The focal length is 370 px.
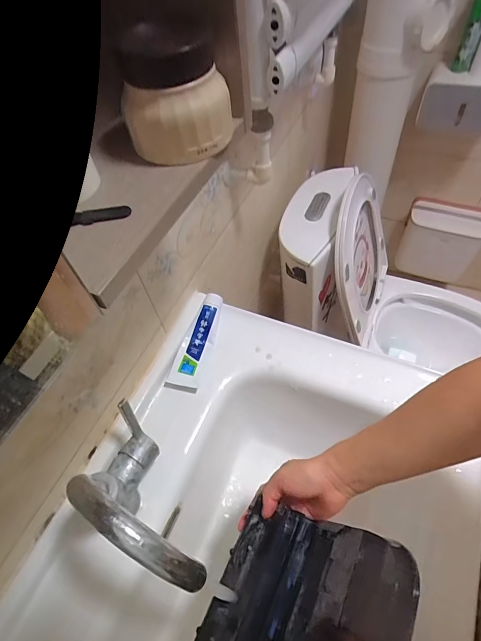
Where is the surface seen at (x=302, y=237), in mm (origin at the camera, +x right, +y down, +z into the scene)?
(140, -190, 836)

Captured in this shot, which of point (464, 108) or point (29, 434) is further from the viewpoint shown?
point (464, 108)

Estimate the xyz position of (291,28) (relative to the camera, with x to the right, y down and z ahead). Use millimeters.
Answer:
(65, -375, 471)

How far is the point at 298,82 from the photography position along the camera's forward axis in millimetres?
909

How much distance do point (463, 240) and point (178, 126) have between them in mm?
1407

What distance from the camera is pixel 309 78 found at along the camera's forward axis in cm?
90.2

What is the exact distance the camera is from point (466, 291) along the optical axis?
1608 mm

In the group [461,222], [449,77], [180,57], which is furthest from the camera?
[461,222]

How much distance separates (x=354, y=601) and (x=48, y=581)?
371 millimetres

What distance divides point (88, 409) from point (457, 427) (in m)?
0.420

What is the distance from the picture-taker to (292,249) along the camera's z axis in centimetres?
82.2

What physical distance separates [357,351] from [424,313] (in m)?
0.736

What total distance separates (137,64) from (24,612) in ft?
1.897

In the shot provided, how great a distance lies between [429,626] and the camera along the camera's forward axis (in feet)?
1.383

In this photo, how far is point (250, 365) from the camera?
60.1 centimetres

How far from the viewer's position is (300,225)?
0.854 metres

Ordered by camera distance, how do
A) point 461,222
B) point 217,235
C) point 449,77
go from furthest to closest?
point 461,222 → point 449,77 → point 217,235

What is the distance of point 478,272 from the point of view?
59.83 inches

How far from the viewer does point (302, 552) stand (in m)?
0.382

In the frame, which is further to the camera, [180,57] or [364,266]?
[364,266]

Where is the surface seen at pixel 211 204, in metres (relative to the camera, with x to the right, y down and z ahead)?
(-0.050, -0.199, 0.626)

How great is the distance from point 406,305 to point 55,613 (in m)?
1.149

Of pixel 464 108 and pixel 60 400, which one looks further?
pixel 464 108
